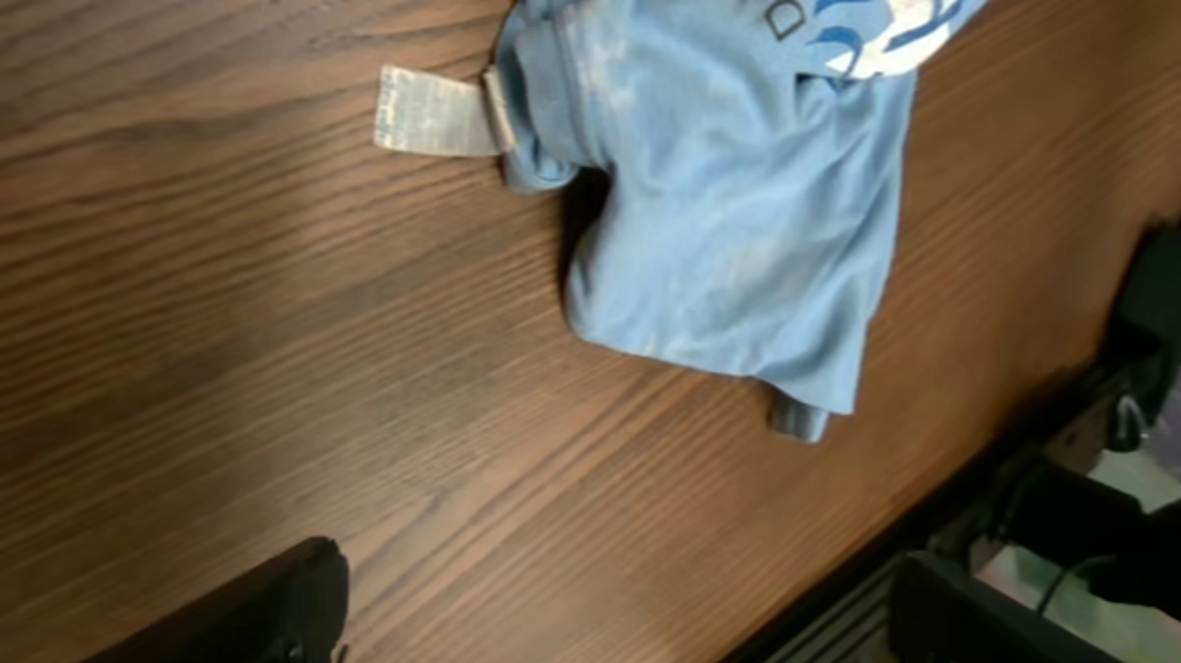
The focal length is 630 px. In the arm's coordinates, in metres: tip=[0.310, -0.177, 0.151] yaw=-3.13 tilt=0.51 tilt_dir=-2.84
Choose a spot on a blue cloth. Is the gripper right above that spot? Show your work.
Blue cloth: at (712, 97)
Going straight down, the gripper lands at: (410, 318)
Gap right in the picture ≈ 0.097 m
Gap up in the picture ≈ 0.077 m
Picture right, in the arm's axes = (cos(yaw), sin(yaw)) = (cos(-3.13), sin(-3.13)) = (-1.000, -0.012)
Picture up, in the arm's axes = (-sin(yaw), cos(yaw)) = (0.012, -1.000)
Move = gap right × picture right + gap up × picture up = 0.097 × (-1.000, -0.012) + 0.077 × (0.012, -1.000) = (-0.096, -0.078) m
New position = tip + move = (0.310, -0.177) + (-0.096, -0.078) = (0.214, -0.255) m
Length of the move = √((-0.096)² + (-0.078)²) = 0.124 m
Lined up (within 0.02 m)? 0.124 ≥ 0.02, so no
